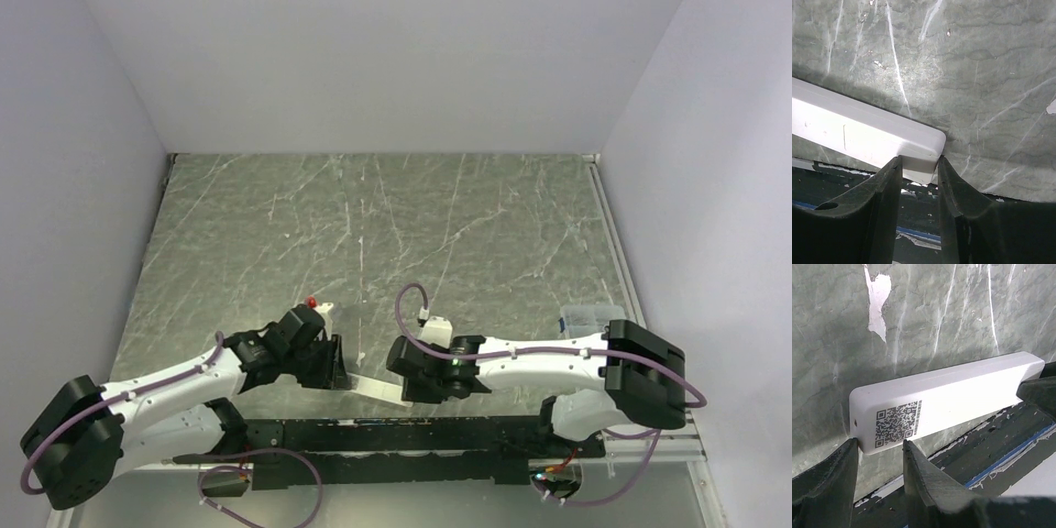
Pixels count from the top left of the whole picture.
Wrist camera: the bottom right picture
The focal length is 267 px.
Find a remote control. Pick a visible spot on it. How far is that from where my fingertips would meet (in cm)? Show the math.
Where the fingertips would meet: at (880, 444), depth ≈ 14.9 cm
Remote control: at (951, 396), depth ≈ 15.9 cm
Forward = object depth - fingertip depth = 15.9 - 14.9 = 1.0 cm
Right of the fingertips ≈ 4.2 cm
Down from the fingertips ≈ -2.8 cm
Distance = sqrt(forward^2 + right^2 + down^2) = sqrt(1.0^2 + 4.2^2 + (-2.8)^2) = 5.1 cm
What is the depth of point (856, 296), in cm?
12.9
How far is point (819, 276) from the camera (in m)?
0.12
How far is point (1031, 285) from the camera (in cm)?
18.5
